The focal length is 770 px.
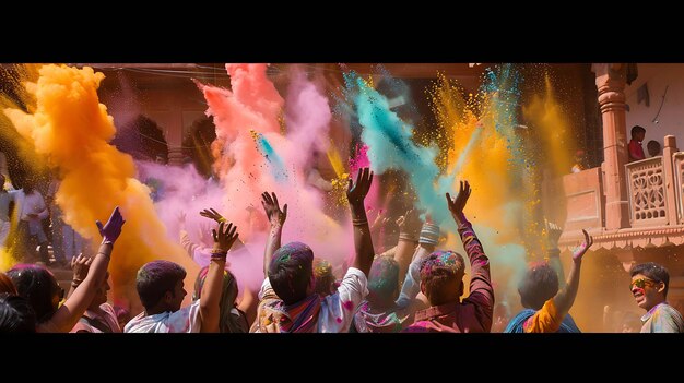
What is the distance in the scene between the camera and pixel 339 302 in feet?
14.3

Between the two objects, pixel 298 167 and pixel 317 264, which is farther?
pixel 298 167

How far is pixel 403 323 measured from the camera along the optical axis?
4980 mm

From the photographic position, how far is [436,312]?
4.28 m

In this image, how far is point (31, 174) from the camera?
5.56 meters

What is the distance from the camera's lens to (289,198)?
571 centimetres

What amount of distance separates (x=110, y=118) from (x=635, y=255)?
13.0 feet

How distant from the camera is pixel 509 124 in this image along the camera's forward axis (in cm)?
597

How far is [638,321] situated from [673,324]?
599 millimetres

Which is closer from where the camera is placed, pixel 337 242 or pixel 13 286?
pixel 13 286

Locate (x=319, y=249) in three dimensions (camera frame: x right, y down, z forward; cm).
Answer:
(-16, 42, 568)

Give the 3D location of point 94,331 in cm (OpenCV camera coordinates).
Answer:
(-148, 84, 465)

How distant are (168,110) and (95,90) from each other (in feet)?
1.76

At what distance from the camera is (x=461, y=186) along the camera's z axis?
15.9ft

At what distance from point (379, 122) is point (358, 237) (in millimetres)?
1663

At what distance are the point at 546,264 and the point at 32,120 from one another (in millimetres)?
3784

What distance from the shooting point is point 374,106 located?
5898mm

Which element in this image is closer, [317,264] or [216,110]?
[317,264]

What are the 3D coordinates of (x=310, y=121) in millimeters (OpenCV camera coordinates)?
(-235, -528, 5848)

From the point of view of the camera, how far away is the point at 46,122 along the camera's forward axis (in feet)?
18.2

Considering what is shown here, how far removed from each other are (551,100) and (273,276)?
2.77m
